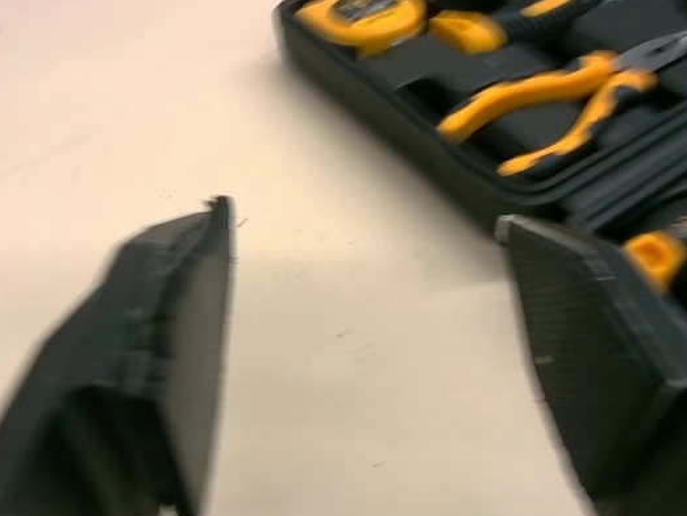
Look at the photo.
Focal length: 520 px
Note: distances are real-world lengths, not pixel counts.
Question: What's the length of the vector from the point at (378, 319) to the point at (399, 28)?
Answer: ~0.153 meters

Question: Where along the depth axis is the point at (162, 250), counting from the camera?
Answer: About 0.070 meters from the camera.

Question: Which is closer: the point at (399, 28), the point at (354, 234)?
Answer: I'd say the point at (354, 234).

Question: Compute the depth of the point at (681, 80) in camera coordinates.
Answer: It's 0.219 meters away.

